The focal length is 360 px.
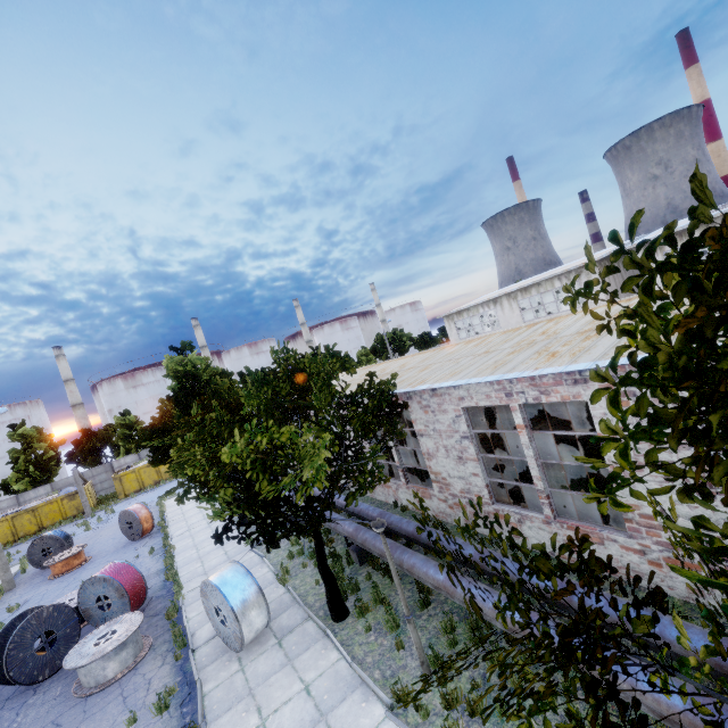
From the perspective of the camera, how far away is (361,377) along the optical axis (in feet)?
70.8

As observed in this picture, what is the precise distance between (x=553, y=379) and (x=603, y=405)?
111 cm

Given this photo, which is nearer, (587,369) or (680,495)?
(680,495)

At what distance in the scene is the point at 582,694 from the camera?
6.23 meters

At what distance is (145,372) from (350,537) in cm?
7478

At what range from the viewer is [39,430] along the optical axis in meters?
43.1

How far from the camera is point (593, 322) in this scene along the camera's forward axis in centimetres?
1072

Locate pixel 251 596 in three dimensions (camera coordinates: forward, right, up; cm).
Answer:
(983, -303, -628)

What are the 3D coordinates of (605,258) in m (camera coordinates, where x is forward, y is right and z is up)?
(28.02, 18.60, 8.10)

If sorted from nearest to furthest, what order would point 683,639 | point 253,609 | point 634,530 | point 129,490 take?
1. point 683,639
2. point 634,530
3. point 253,609
4. point 129,490

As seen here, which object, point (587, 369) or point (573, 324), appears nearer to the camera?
point (587, 369)

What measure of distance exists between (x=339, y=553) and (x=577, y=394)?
10012 millimetres

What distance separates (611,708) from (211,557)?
1567 centimetres

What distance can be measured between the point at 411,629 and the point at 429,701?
118 centimetres

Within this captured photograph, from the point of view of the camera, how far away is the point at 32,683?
11.1 meters

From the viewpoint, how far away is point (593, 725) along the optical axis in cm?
212

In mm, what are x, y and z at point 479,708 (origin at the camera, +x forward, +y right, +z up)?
(6355, 2016, -6008)

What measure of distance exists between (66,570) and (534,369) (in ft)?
88.6

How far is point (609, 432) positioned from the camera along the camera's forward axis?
2.19m

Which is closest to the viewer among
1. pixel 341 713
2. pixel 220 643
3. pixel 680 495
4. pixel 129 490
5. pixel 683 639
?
pixel 680 495

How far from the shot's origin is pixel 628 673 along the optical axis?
2344mm

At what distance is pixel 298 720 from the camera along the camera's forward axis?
742cm

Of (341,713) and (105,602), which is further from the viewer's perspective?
(105,602)
